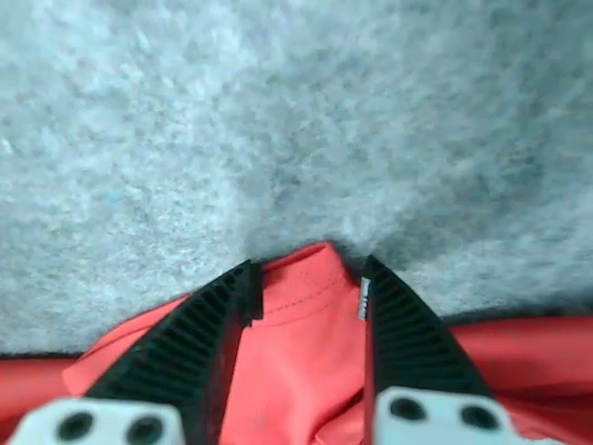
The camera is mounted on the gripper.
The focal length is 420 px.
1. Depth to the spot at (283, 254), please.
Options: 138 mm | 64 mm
138 mm
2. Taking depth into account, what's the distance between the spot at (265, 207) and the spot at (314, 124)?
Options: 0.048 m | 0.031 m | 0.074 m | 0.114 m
0.031 m
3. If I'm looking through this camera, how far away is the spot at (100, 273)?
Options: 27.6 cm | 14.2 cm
14.2 cm
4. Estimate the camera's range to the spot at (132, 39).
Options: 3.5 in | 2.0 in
3.5 in
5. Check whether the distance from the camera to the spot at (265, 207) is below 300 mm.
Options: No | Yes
Yes
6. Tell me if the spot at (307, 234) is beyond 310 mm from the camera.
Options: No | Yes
No
